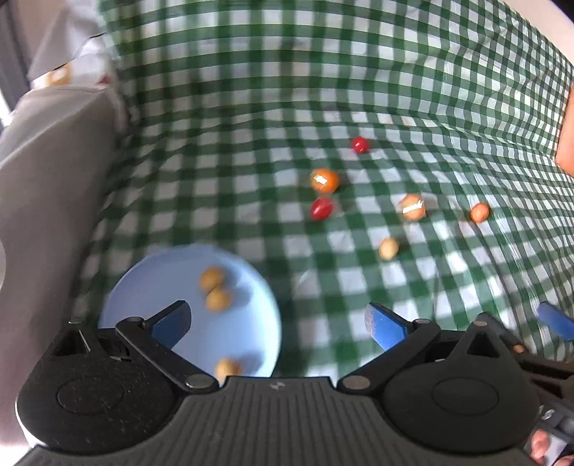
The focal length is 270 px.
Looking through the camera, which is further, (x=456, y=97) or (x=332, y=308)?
(x=456, y=97)

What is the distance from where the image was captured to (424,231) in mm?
355

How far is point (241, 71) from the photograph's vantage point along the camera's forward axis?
43.6 centimetres

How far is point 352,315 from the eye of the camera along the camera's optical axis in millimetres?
284

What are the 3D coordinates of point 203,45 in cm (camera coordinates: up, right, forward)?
(35.8, -13.9, 38.3)

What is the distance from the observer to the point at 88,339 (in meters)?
0.069

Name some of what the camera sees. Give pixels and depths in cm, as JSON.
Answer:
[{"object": "plate", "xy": [251, 333], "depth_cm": 26.0}]

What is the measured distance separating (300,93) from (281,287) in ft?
1.288

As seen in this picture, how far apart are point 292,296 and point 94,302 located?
23.9cm

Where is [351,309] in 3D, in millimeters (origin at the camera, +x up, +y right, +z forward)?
(-80, 82, 289)

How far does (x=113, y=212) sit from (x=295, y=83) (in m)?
0.405

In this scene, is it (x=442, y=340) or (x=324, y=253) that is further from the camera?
(x=324, y=253)

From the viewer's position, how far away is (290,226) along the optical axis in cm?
34.9

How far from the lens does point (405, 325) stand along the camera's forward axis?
0.096 m

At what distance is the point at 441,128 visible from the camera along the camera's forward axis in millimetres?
486

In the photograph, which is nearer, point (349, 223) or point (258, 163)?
point (349, 223)

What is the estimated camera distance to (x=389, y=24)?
37.6cm

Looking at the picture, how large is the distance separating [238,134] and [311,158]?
135 mm
